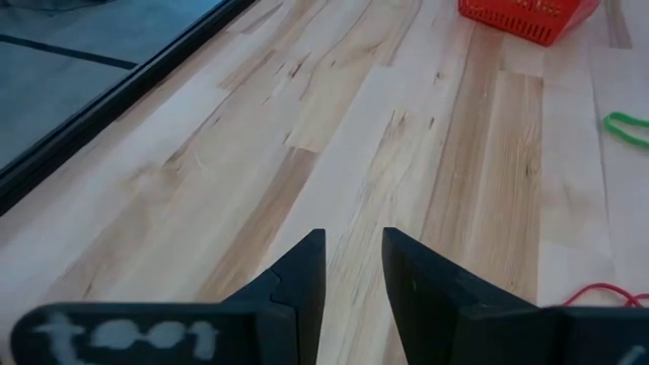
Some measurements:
Q: Calculate the tool-frame translation, excluding approach, that aligns the gripper with the small red square plastic bin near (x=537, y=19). Give it in cm. Digits only. Count right and down as positive.
A: [+22.2, -10.6]
Q: Along the line the hand is pointing, how far ahead of the fingertips does the small red square plastic bin lie in cm? Digits only.
A: 30.4
